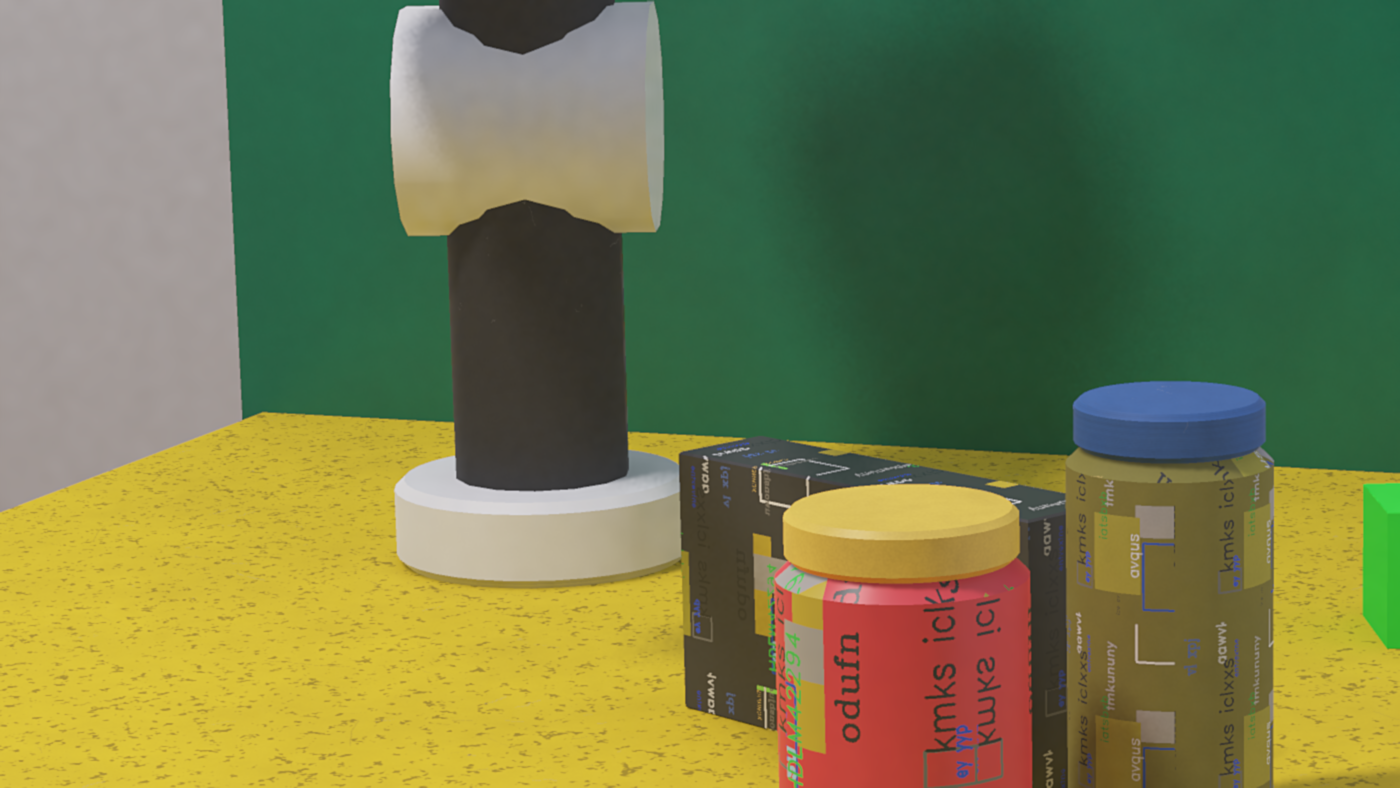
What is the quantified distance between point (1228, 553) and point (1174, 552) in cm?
1.7

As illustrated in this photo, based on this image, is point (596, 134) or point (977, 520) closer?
point (977, 520)

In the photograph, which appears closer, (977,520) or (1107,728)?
(977,520)

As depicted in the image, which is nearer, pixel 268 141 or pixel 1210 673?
pixel 1210 673

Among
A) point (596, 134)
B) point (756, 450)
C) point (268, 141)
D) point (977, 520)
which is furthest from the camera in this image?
point (268, 141)

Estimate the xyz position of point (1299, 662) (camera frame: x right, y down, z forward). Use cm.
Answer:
(21.7, 9.7, 139.3)

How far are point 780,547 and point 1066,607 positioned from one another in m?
0.117

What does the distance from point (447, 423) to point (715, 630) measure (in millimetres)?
572

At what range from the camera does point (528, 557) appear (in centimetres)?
153.2

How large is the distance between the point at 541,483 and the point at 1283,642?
1.029 feet

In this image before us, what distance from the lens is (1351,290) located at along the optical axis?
5.599ft

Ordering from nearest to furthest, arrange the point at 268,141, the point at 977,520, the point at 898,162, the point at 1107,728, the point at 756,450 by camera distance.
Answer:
the point at 977,520, the point at 1107,728, the point at 756,450, the point at 898,162, the point at 268,141

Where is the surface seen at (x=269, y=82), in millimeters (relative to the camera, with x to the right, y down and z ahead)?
(-212, -153, 1894)

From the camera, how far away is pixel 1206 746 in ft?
3.798

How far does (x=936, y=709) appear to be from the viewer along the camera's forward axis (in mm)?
1085

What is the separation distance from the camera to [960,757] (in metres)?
1.090

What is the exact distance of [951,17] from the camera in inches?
69.06

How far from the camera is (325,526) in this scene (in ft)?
5.453

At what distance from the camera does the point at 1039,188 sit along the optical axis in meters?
1.753

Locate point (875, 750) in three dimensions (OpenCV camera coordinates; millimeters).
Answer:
(50, 101, 1088)

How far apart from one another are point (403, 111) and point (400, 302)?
0.376 meters

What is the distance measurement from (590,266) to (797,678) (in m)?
0.470

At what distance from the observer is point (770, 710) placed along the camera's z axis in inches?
51.92
